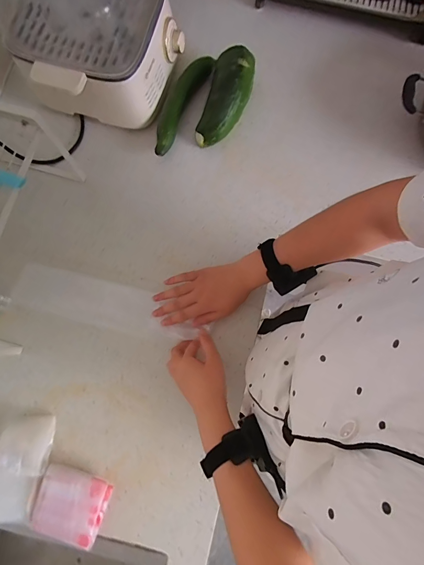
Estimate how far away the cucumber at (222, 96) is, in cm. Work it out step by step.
Edge pixels: (240, 45), (210, 146)
True size ≈ 19.2 cm
Apparent size = √((240 - 210)² + (146 - 45)²) = 105 px
Focal length ≈ 320 px
Depth = focal length · true size / apparent size = 320 · 19.2 / 105 = 58.5 cm
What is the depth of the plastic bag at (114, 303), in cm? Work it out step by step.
Edge pixels: (15, 283), (197, 329)
True size ≈ 31.5 cm
Apparent size = √((197 - 15)² + (329 - 283)²) = 188 px
Depth = focal length · true size / apparent size = 320 · 31.5 / 188 = 53.6 cm
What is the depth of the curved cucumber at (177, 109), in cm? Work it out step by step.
Edge pixels: (208, 56), (155, 153)
True size ≈ 20.5 cm
Apparent size = √((208 - 155)² + (153 - 56)²) = 111 px
Depth = focal length · true size / apparent size = 320 · 20.5 / 111 = 59.1 cm
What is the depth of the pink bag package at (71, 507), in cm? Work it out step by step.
Edge pixels: (81, 471), (56, 540)
True size ≈ 11.1 cm
Apparent size = √((81 - 56)² + (540 - 471)²) = 73 px
Depth = focal length · true size / apparent size = 320 · 11.1 / 73 = 48.7 cm
